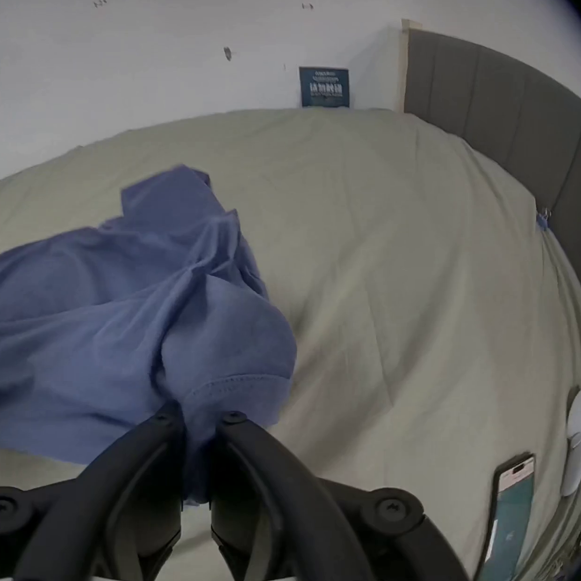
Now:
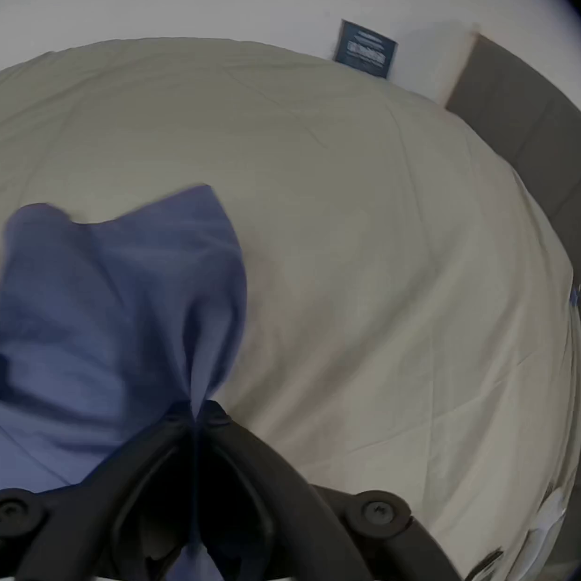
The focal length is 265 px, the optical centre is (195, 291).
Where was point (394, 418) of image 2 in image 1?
[335, 325]
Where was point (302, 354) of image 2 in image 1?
[269, 299]
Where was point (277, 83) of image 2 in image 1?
[250, 151]
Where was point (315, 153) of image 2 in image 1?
[273, 198]
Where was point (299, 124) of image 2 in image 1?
[264, 181]
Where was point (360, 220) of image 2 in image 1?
[301, 230]
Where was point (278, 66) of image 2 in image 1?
[251, 134]
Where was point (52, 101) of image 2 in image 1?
[103, 194]
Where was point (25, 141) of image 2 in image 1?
[97, 224]
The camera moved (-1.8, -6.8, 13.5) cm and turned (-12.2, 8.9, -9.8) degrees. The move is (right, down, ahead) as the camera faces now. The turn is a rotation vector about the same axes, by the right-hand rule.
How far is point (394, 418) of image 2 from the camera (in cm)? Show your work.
Same point in image 1: (335, 325)
Lens distortion: too large to triangulate
Estimated depth: about 10.5 cm
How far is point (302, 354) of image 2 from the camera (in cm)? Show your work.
Same point in image 1: (269, 299)
Lens distortion: too large to triangulate
Estimated depth: about 12.0 cm
